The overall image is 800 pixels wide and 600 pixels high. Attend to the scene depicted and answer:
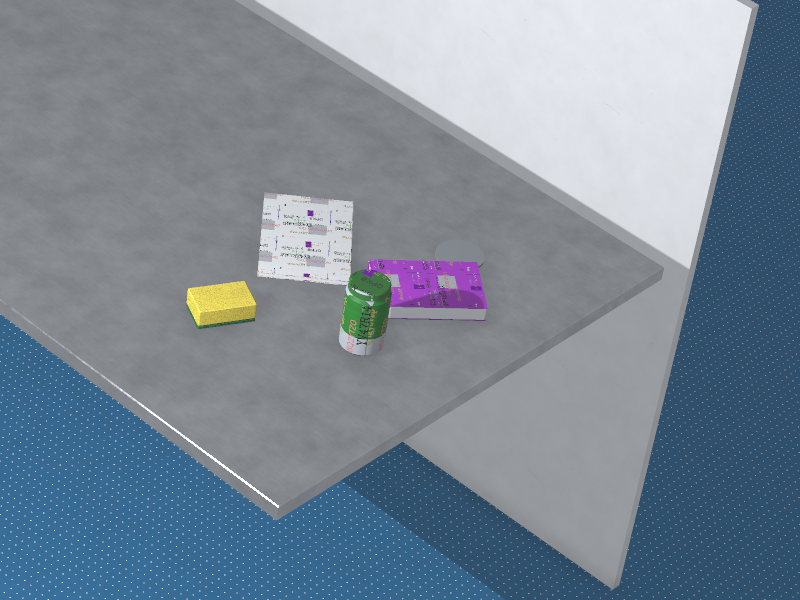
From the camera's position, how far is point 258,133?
4.825 meters

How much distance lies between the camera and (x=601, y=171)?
4.772 metres

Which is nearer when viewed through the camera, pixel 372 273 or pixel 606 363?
pixel 372 273

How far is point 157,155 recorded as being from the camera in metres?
4.733

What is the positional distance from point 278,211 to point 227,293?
290 millimetres

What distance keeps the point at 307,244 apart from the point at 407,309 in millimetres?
238

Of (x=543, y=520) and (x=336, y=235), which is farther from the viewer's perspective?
(x=543, y=520)

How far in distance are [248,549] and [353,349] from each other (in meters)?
0.932

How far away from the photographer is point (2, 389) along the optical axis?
214.29 inches

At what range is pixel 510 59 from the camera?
481.8cm

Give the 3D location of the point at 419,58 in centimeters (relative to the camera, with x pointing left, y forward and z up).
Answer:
(-3.6, 498.1, 44.9)

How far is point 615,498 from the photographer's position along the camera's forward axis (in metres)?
5.091

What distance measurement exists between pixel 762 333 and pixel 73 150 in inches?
72.74

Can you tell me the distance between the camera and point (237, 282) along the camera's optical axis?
4415 millimetres

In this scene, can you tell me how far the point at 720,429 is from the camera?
18.453 ft

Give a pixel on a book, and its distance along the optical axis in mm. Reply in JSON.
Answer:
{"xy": [306, 239], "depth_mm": 4578}

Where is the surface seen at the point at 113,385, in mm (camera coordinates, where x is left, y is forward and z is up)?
(453, 4234, -135)

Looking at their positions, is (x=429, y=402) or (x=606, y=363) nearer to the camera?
(x=429, y=402)
